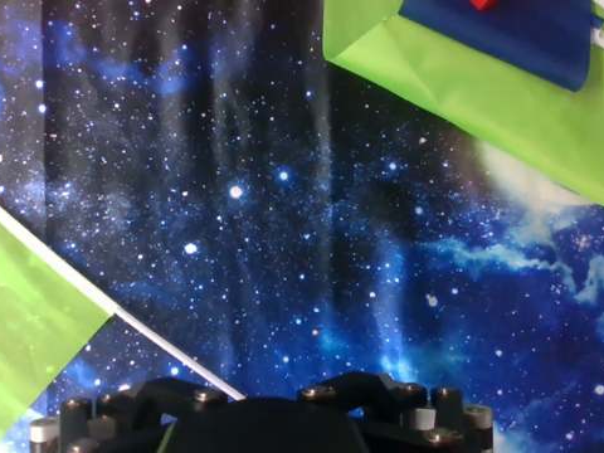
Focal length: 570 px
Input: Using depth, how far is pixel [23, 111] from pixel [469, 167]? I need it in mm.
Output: 332 millimeters
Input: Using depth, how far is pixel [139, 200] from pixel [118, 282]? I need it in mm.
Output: 62 millimeters
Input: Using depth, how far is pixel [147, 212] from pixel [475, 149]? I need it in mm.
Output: 247 millimeters
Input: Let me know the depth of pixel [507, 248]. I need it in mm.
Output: 433 millimeters
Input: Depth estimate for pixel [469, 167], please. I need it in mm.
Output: 430 millimeters
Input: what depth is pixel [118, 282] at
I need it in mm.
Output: 414 millimeters
